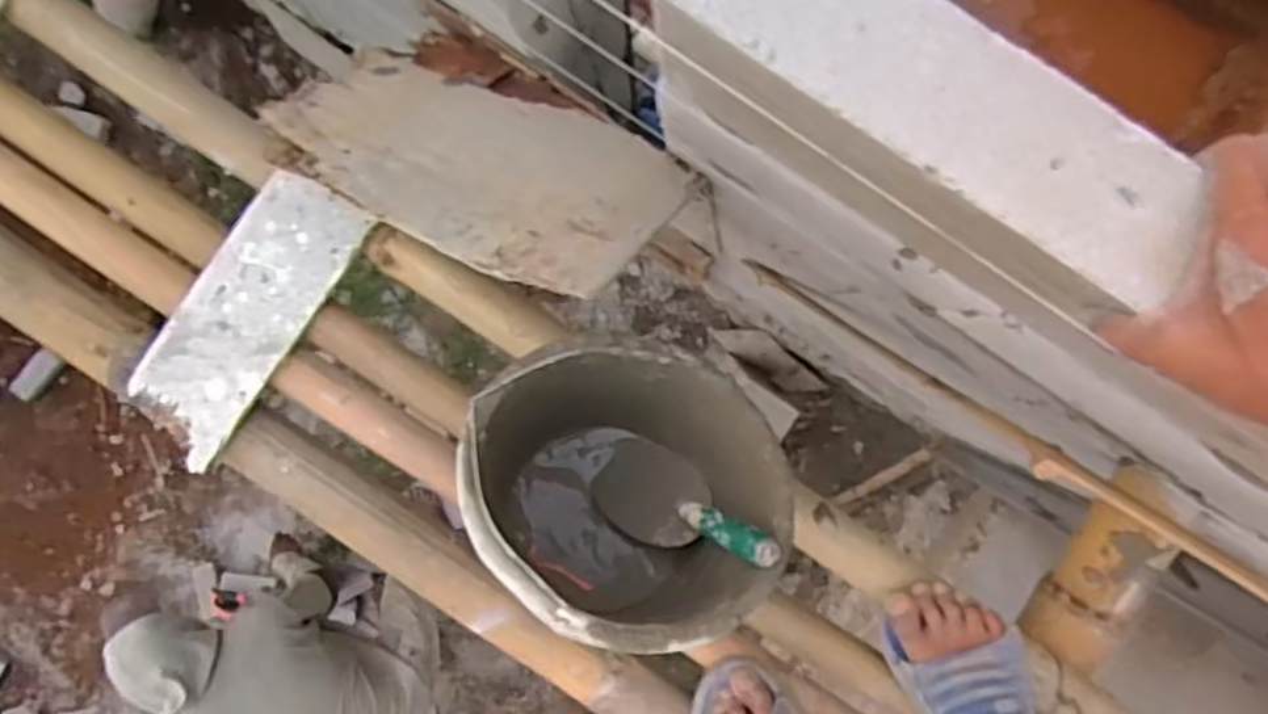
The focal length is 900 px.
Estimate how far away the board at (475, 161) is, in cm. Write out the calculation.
Endpoints: (259, 108), (661, 227)
Physical size ≈ 39.9 cm
Size in the image = √((661 − 259)² + (227 − 108)²) = 419 px
Distance from the camera = focal length × physical size / size in the image = 900 × 39.9 / 419 = 85.7 cm
